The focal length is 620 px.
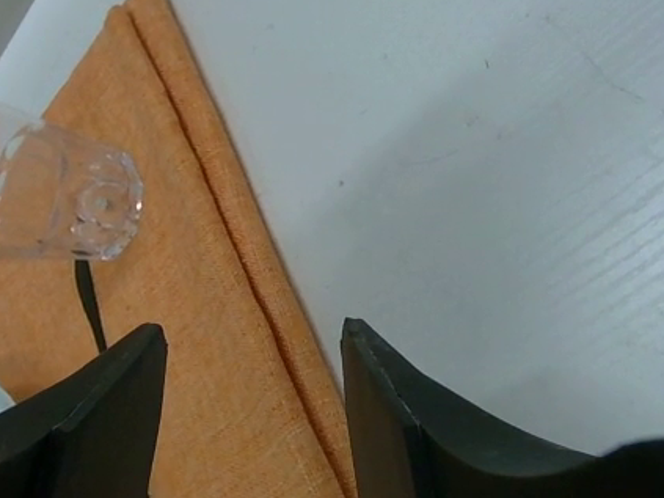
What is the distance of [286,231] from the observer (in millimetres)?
280

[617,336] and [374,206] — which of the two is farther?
[374,206]

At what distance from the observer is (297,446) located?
237 mm

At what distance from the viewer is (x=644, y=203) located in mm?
196

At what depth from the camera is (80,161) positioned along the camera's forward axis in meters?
0.30

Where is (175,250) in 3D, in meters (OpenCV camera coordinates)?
(-0.080, 0.001, 0.311)

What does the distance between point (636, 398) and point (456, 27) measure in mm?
145

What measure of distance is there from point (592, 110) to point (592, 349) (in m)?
0.08

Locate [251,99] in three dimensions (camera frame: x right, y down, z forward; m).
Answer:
(-0.040, -0.074, 0.304)

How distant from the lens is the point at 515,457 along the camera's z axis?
0.232ft

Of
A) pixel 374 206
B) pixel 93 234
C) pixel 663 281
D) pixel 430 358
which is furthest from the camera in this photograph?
pixel 93 234

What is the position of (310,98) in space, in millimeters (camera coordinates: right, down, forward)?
(-10, -68, 282)

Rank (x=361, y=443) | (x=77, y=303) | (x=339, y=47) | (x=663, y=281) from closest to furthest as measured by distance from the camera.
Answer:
(x=361, y=443)
(x=663, y=281)
(x=339, y=47)
(x=77, y=303)

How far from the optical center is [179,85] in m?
0.32

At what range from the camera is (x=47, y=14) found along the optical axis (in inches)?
17.73

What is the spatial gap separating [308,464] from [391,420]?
0.16 meters

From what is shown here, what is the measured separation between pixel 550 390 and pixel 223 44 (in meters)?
0.23

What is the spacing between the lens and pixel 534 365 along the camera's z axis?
0.683ft

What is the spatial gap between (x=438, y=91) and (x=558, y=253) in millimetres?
78

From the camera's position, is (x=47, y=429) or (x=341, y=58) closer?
(x=47, y=429)

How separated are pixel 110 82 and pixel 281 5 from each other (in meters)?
0.12

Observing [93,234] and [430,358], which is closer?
[430,358]

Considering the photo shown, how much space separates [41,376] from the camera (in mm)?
379
